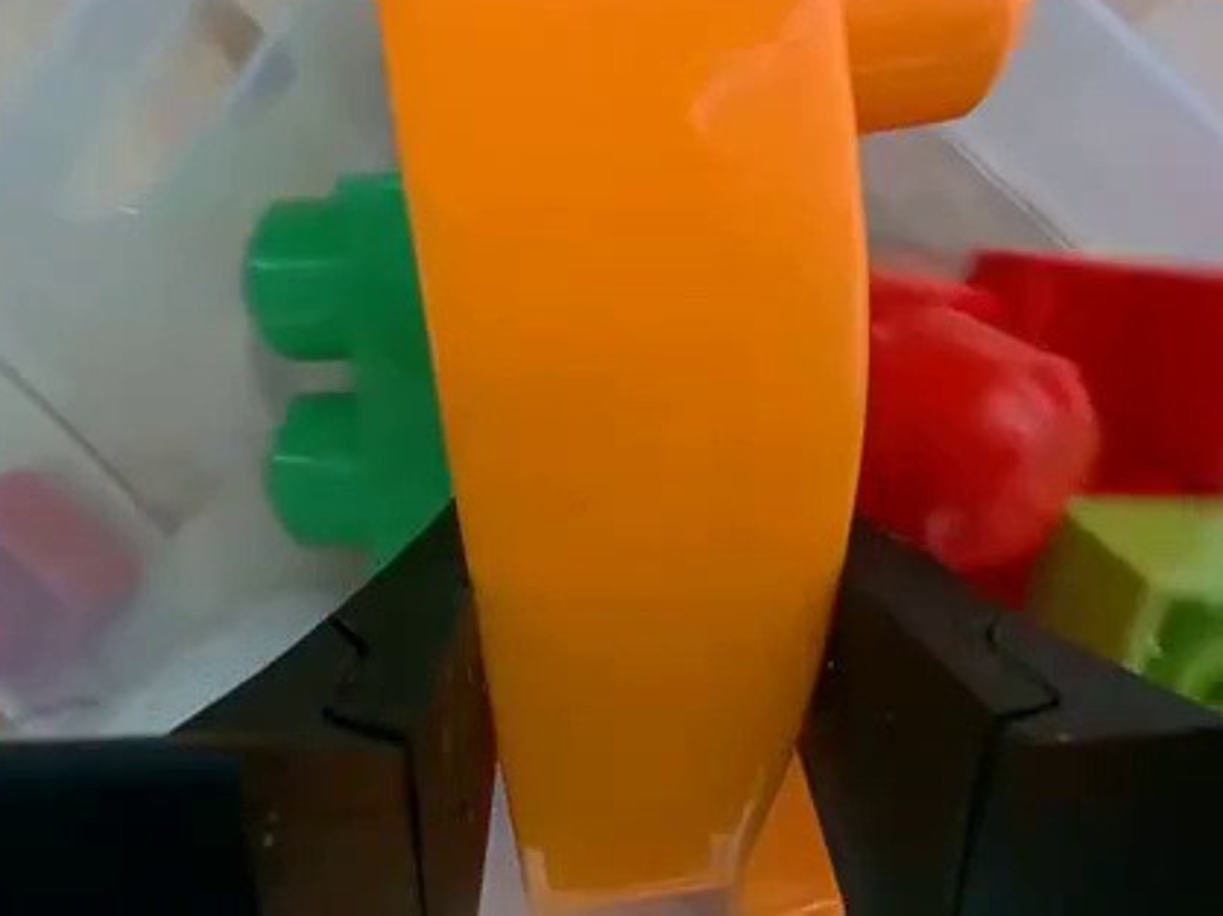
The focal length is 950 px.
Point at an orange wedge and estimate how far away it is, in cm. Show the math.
Location: (642, 302)
Edges: (442, 404), (865, 343)
Size in the image = sqrt((865 - 442)^2 + (404 - 343)^2) = 427 px
True size: about 3.6 cm
Distance = focal length * true size / size in the image = 950 * 3.6 / 427 = 8.0 cm
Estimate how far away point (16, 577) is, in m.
0.185
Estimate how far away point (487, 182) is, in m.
0.075
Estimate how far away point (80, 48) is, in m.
0.177
